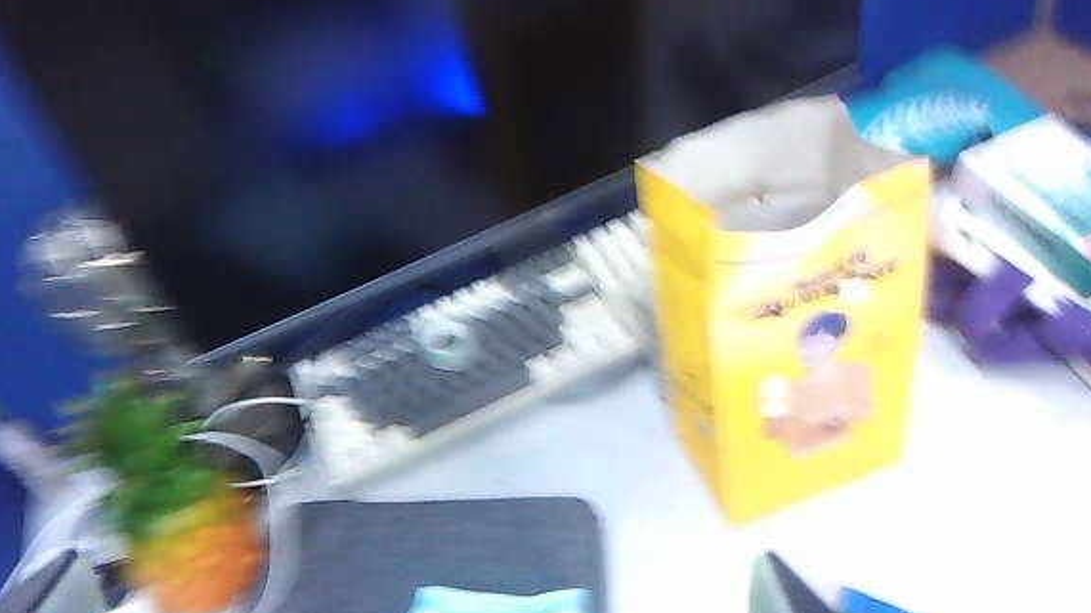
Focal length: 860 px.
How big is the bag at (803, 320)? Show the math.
Physical span: about 29.0 cm
Edge pixels: (773, 105), (827, 485)
Span in the image = sqrt((827 - 773)^2 + (485 - 105)^2) = 384 px
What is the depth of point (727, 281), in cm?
52.0
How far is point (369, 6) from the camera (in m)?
0.568
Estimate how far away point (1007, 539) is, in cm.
61.6
